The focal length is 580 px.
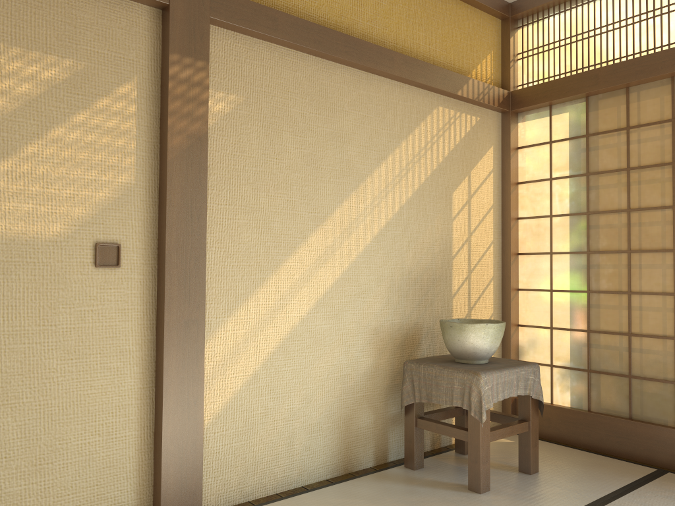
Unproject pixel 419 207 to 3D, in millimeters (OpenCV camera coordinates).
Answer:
(503, -277, 3581)

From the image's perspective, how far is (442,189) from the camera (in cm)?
372

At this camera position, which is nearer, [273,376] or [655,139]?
[273,376]

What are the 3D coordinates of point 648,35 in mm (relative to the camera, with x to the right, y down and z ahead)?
(1852, -1295, 3475)

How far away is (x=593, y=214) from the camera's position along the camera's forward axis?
3704 millimetres

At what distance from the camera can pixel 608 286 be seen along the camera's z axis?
362cm

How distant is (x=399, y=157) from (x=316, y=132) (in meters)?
0.63

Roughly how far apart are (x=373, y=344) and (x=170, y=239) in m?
1.36

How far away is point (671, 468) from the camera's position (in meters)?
3.27

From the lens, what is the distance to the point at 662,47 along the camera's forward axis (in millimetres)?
3412

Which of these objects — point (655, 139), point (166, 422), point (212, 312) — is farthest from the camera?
point (655, 139)

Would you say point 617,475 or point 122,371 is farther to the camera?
point 617,475

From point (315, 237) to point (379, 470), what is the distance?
1323mm

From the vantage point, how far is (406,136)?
3519 millimetres

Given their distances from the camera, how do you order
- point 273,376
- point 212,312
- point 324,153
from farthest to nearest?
point 324,153, point 273,376, point 212,312

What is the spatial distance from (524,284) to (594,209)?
27.6 inches

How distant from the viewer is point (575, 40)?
151 inches

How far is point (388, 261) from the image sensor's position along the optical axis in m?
3.40

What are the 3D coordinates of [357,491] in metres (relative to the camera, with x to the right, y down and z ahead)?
(0.10, 1.18, 2.88)

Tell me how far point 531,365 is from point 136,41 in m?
2.52

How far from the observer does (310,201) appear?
305cm

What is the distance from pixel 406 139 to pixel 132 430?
2193 millimetres

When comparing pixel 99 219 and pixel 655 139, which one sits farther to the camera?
pixel 655 139
